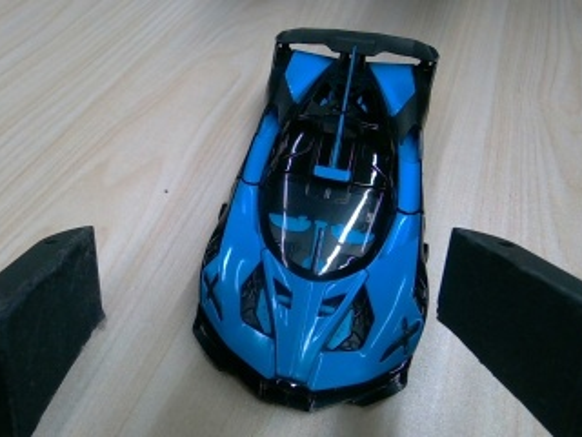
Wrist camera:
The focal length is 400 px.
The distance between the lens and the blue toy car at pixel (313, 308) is 0.12 m.
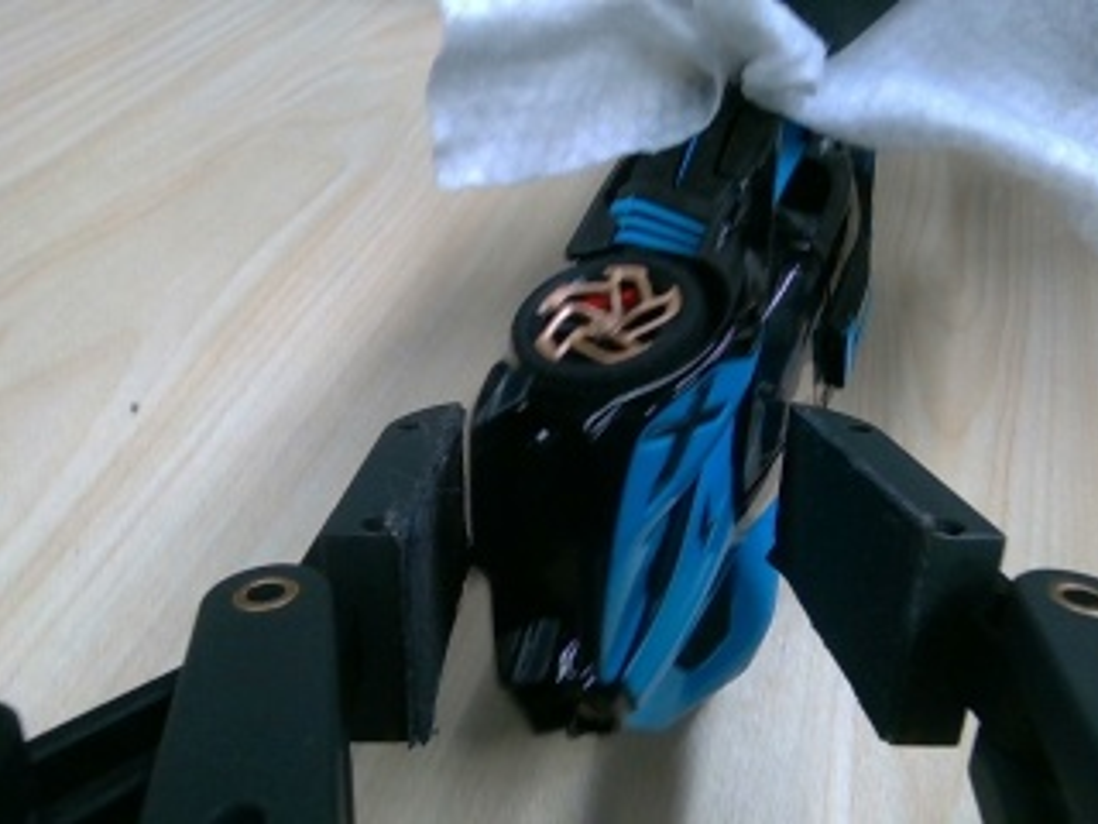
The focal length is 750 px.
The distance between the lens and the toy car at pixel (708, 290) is 0.09 m.
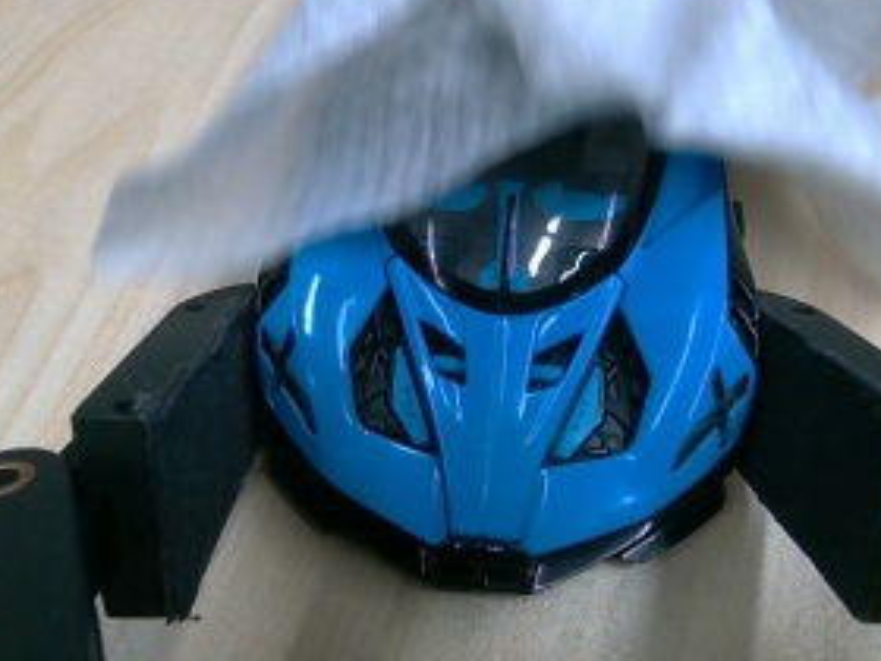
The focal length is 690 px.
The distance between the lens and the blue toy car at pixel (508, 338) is 0.08 m.
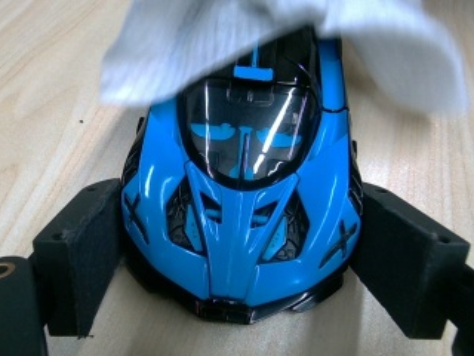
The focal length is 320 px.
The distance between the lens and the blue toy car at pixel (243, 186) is 0.08 m.
